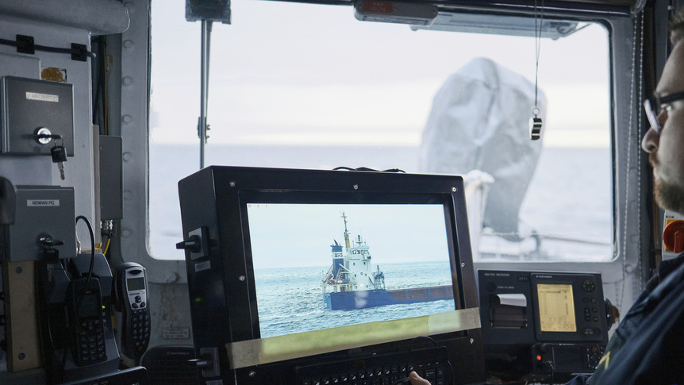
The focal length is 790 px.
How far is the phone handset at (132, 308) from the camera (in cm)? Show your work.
Edge pixels: (129, 262), (137, 364)
Real size ≈ 19.1 cm
Size in pixels = √((137 - 129)² + (364 - 262)²) = 102 px
Depth = focal length × real size / size in pixels = 790 × 19.1 / 102 = 147.9 cm
